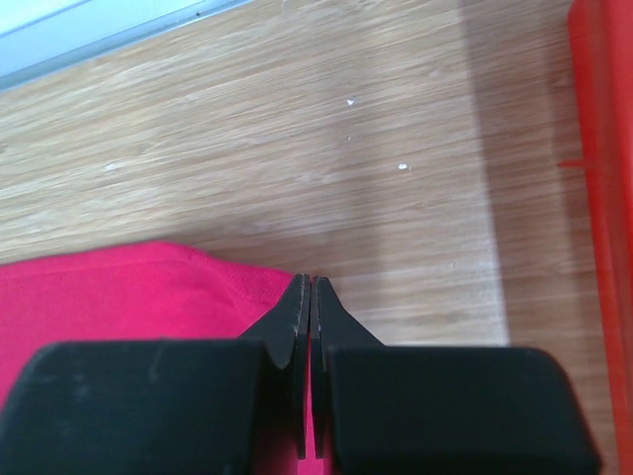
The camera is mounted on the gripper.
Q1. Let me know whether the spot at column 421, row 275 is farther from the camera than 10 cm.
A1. Yes

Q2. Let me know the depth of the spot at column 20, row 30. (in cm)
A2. 21.5 cm

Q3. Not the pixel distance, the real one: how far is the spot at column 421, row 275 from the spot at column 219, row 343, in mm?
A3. 154 mm

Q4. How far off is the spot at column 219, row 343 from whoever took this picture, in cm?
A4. 3.5 cm

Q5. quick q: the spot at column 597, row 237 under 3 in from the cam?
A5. No

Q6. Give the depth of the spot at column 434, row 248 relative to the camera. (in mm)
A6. 175 mm

